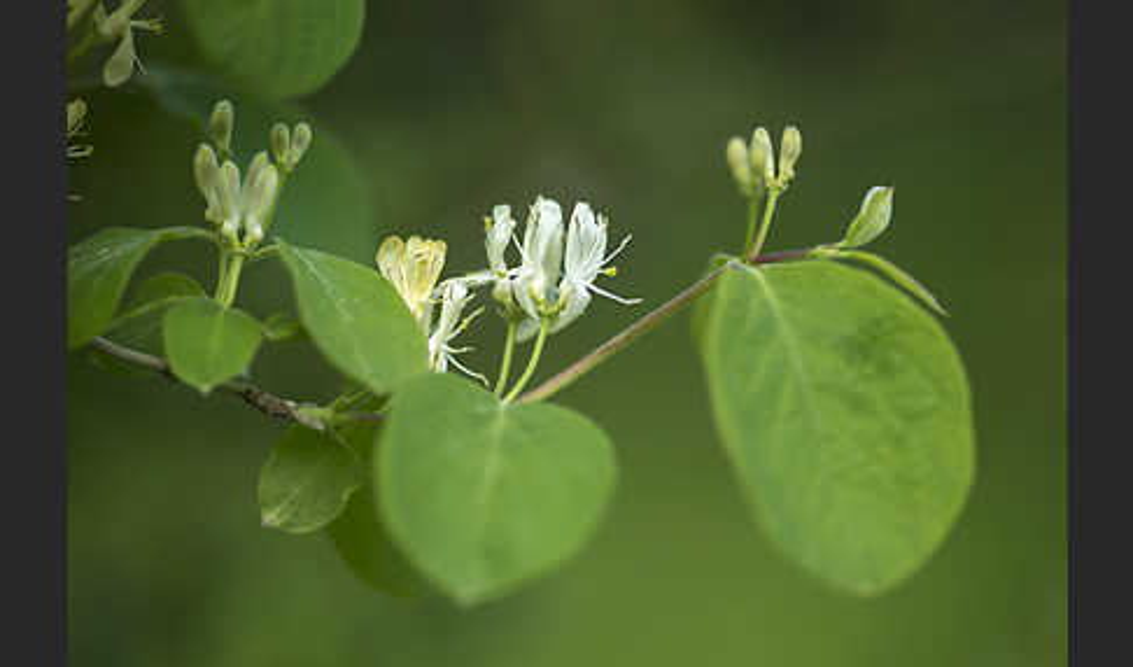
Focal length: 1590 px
So how far away from us is the green leaf at pixel (840, 418) in this picture?
Answer:
215 mm
How far into the scene is the thin twig at pixel (357, 416), counting from the camera?
Answer:
240 mm
Would you say the surface at (943, 472) is behind the flower cluster at pixel (514, 288), depth-wise, from the camera's view?
Answer:
no
Determine the additional camera distance of the white flower at pixel (572, 271) over the surface at (751, 323).
Answer:
36 mm
Could you estimate how far the brown stem at pixel (644, 327) is from the camera?
Answer:
238 mm
Is the surface at (833, 397) more distant from the camera than 400 mm?
Answer:
no
Kindly provide the distance between the flower cluster at pixel (514, 288) and the green leaf at pixel (840, 418).
Answer:
61 mm
